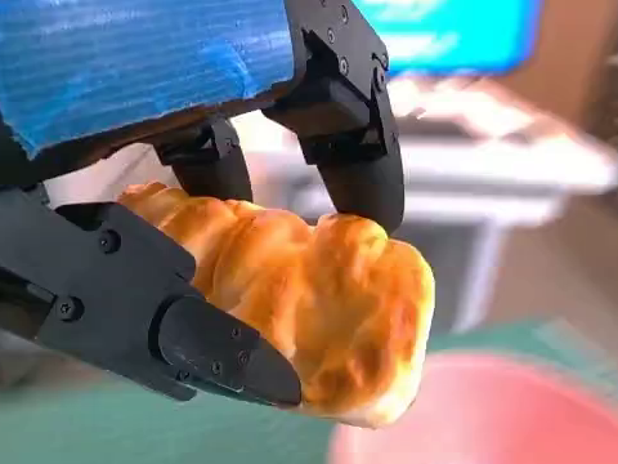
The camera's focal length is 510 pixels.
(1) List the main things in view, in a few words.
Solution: Gripper, bread, pink dish, green surface, white table, bright screen
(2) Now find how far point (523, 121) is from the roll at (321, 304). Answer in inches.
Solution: 40.7 in
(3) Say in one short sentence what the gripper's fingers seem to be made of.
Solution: They seem to be made of black plastic or metal, with small screws in them.
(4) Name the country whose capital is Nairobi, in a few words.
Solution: Kenya
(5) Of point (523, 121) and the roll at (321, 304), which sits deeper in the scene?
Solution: point (523, 121)
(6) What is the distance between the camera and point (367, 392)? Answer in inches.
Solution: 5.6 in
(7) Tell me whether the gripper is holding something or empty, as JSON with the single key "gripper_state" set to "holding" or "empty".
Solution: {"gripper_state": "holding"}
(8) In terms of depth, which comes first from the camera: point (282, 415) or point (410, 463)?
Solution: point (410, 463)
